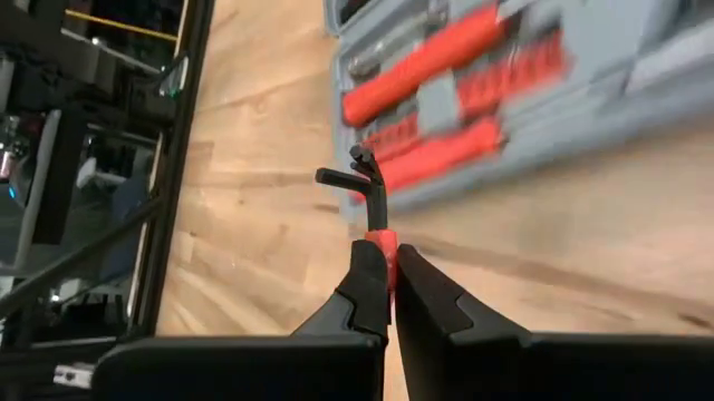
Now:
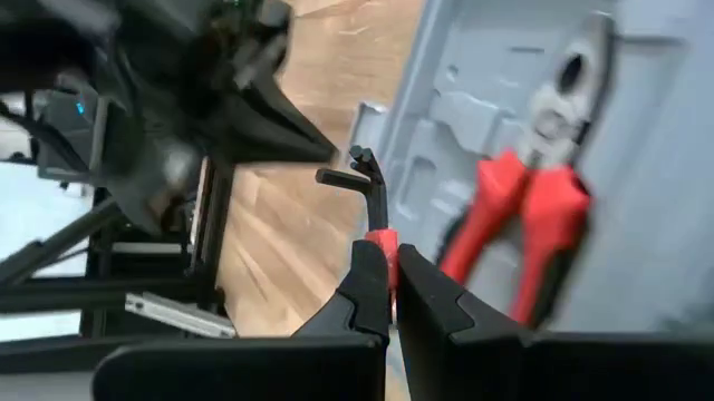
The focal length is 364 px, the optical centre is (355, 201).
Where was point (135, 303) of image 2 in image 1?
[65, 374]
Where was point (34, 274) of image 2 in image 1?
out of view
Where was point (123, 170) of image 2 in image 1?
moved
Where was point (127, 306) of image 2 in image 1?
[56, 379]
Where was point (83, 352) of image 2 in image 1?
out of view
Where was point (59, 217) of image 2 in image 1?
out of view
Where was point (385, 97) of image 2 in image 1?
[285, 158]
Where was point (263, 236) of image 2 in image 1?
[198, 288]
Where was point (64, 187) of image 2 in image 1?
out of view
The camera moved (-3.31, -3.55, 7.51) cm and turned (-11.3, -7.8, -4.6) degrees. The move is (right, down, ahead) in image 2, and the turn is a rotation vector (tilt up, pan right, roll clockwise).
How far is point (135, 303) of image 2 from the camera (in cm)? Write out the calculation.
In image 1: (65, 374)
Lens distortion: small
Without the rotation = (65, 374) rotated by (11.3, 7.8, 4.6) degrees = (144, 264)
Shift in y = 264 - 303 = -39 px
Pixels from centre = 264 - 201 = 63 px
Depth = (focal length · move down - pixels from centre · move ahead) / shift = (364 · (-3.55) - 63 · 7.51) / (-39) = (-1292.2 - 473.13) / (-39) = -1765.33 / (-39) = 45.3 cm
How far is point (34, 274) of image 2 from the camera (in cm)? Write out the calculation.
In image 1: out of view, so can't triangulate
Depth ≈ 39.9 cm
